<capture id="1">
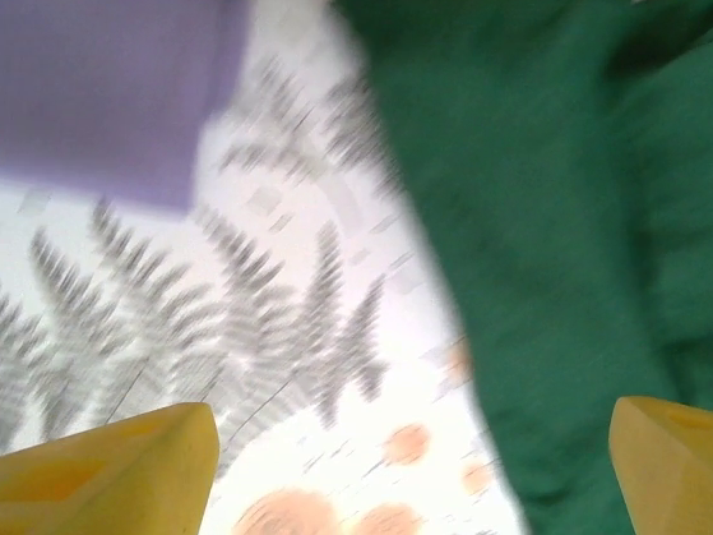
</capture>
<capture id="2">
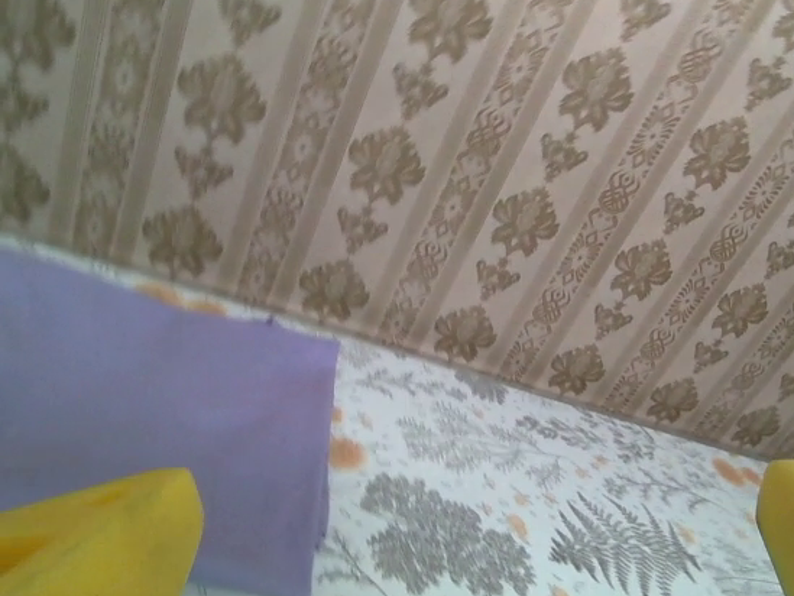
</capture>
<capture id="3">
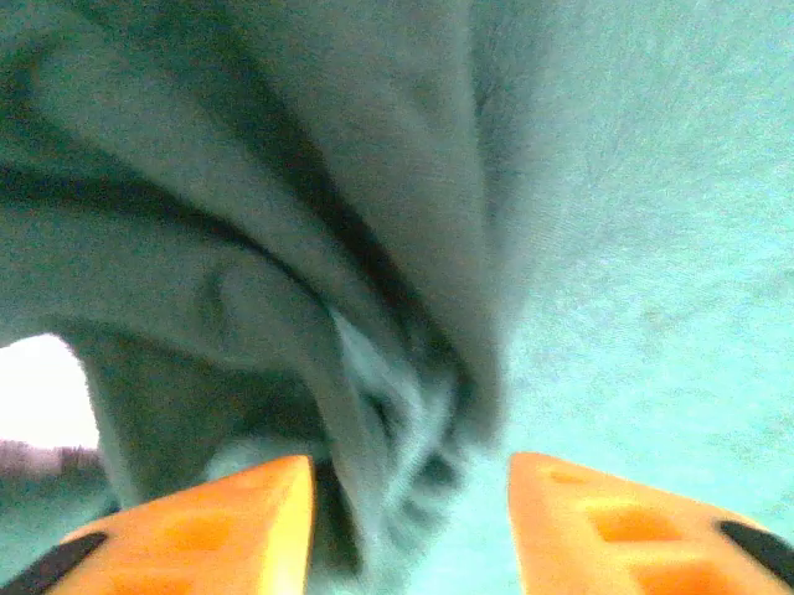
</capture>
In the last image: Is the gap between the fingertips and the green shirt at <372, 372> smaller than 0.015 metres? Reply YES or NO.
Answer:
NO
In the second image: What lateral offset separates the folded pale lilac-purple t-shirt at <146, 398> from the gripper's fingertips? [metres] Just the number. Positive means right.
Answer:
-0.203
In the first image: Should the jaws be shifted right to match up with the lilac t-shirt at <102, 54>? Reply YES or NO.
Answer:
NO
